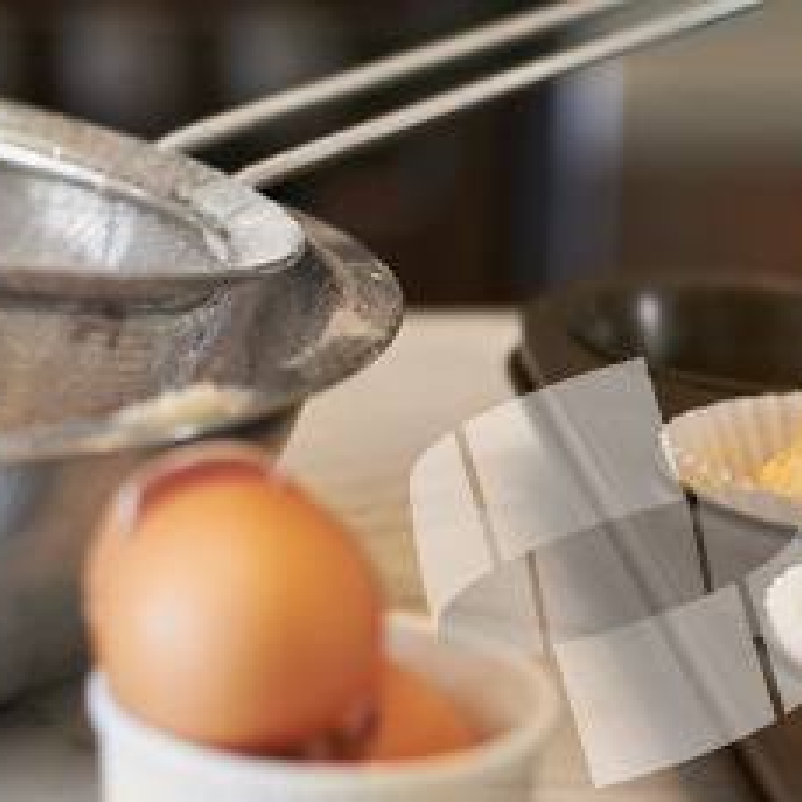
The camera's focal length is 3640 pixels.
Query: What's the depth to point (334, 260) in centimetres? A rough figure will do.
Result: 59
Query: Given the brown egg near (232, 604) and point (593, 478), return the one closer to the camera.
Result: brown egg near (232, 604)
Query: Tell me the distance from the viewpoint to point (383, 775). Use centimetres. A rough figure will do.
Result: 47
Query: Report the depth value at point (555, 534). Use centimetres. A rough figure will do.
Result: 67
